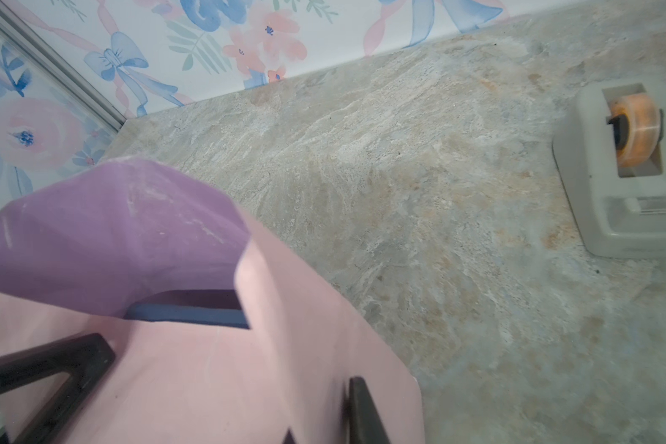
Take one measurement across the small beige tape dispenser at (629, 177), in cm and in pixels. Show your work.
True span: about 12.3 cm
Endpoints: (602, 82), (653, 257)
Span in pixels = sqrt((653 - 602)^2 + (257 - 82)^2) = 182 px
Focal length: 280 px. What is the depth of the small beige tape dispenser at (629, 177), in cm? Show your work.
Depth = focal length * true span / span in pixels = 280 * 12.3 / 182 = 18.9 cm
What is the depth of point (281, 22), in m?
0.44
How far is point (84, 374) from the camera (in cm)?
12.1
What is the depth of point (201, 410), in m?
0.11
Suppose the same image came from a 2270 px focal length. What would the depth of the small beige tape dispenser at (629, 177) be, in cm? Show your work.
Depth = focal length * true span / span in pixels = 2270 * 12.3 / 182 = 153.4 cm
